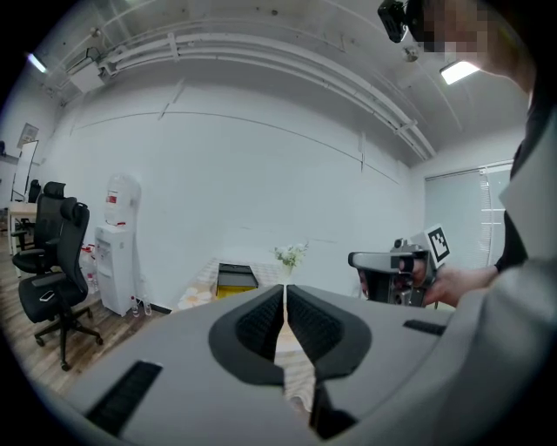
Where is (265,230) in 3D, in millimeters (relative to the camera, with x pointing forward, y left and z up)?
(1199, 141, -74)

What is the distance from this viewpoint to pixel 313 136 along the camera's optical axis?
4.256ft

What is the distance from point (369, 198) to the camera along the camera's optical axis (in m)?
1.480

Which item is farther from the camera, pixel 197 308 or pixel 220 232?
pixel 220 232

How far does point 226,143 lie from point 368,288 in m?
1.430

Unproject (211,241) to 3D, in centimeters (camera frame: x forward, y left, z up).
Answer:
(109.5, 61.4, -17.4)

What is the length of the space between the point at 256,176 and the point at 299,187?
1.426 feet

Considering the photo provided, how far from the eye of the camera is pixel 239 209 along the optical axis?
3.759 feet

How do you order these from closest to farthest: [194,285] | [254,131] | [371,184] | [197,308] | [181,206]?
[197,308]
[194,285]
[181,206]
[254,131]
[371,184]

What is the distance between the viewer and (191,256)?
105.2 centimetres

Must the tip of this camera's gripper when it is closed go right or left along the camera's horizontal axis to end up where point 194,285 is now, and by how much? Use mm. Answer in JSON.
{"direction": "left", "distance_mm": 452}

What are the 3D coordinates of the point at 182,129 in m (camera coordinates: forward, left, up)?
(0.985, 0.997, 0.949)

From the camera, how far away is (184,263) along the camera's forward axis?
103.8 cm

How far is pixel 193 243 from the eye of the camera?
1057 millimetres

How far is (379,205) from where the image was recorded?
1527 mm

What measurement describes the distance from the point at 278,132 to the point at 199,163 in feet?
2.733

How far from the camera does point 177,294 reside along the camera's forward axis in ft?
3.323

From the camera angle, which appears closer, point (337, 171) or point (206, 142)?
point (206, 142)

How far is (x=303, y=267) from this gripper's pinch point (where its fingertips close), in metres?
1.272

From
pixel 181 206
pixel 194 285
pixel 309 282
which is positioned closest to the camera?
pixel 194 285

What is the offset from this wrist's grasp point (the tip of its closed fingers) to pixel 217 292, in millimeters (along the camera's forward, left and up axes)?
(417, 297, -267)

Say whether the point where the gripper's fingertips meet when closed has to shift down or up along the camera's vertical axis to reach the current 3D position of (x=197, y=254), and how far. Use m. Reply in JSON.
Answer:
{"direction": "down", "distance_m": 0.243}

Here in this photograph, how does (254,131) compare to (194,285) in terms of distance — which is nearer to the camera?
(194,285)

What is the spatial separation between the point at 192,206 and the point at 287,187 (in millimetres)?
899

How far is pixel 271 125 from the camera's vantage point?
119.0cm

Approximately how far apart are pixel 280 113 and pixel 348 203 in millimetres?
1271

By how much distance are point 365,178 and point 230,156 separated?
1.591 meters
